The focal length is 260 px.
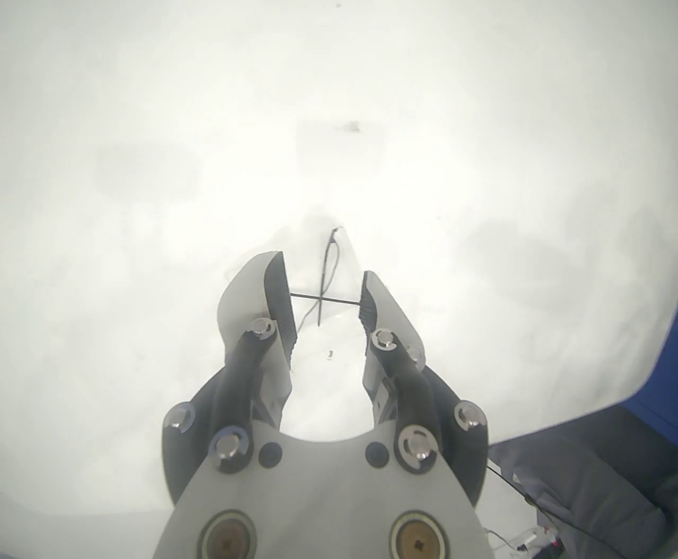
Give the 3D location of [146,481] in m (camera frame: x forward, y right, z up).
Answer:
(0.290, -0.225, -0.249)

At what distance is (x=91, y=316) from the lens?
0.22m

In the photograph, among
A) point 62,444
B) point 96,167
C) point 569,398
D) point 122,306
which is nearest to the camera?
point 96,167

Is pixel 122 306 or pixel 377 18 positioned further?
pixel 122 306

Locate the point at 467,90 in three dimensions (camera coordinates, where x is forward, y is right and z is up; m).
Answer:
(0.197, 0.112, 0.154)

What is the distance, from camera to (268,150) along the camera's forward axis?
195 millimetres

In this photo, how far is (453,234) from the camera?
23.7 centimetres

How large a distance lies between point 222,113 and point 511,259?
0.29 metres

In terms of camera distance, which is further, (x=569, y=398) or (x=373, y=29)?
(x=569, y=398)

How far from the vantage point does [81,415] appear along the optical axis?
0.25 m

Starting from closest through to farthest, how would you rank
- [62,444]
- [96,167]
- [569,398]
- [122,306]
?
[96,167]
[122,306]
[62,444]
[569,398]

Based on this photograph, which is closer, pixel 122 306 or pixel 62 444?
pixel 122 306

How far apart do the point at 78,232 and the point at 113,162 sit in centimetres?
6.7

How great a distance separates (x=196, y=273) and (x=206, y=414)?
17.6 cm

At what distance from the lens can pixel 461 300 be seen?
26.2 centimetres

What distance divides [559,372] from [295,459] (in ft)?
1.38

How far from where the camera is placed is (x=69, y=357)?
0.23 metres

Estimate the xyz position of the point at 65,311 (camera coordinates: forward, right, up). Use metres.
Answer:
(0.215, -0.239, -0.029)

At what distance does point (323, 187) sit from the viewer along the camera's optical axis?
209mm

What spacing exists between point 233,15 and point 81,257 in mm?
221

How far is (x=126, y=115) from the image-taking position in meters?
0.17

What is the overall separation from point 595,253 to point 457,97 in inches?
9.41

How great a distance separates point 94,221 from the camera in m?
0.20
